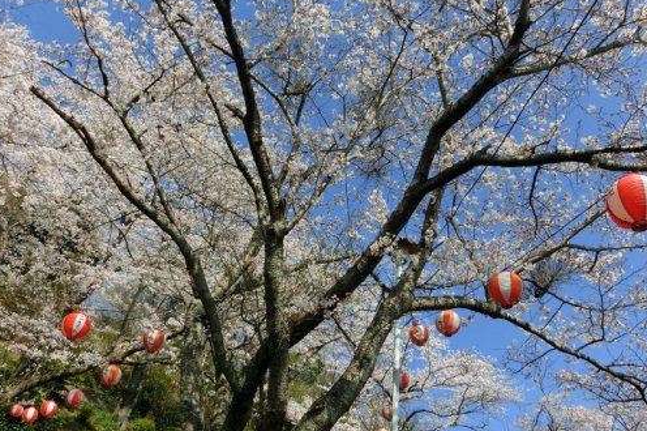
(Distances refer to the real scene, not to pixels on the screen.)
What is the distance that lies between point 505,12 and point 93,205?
886cm

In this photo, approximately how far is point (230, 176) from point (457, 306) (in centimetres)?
576

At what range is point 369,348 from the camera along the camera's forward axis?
397 cm

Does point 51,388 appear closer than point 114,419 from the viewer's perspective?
Yes

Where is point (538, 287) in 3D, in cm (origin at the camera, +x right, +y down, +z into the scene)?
(209, 71, 481)

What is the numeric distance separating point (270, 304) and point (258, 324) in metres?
0.73

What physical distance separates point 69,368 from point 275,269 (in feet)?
26.7

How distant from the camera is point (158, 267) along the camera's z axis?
10.2 meters

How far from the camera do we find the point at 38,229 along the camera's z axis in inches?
444

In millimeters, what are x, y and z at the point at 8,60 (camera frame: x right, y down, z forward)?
(-4287, -2100, 6967)

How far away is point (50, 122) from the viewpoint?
30.4 ft

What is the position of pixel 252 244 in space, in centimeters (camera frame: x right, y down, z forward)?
(-90, 37, 633)

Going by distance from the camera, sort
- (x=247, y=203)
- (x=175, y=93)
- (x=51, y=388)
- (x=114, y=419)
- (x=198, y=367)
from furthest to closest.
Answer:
(x=114, y=419), (x=51, y=388), (x=247, y=203), (x=175, y=93), (x=198, y=367)

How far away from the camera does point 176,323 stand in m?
11.9

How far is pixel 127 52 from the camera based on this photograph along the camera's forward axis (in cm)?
814

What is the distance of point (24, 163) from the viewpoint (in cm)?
925

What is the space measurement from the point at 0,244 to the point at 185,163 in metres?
4.78

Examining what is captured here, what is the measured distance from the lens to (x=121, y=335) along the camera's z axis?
11.4 m

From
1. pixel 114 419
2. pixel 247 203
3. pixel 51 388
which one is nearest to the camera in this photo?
pixel 247 203

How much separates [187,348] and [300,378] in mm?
13296

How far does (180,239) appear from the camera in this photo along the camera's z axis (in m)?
4.29

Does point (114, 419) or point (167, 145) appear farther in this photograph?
point (114, 419)
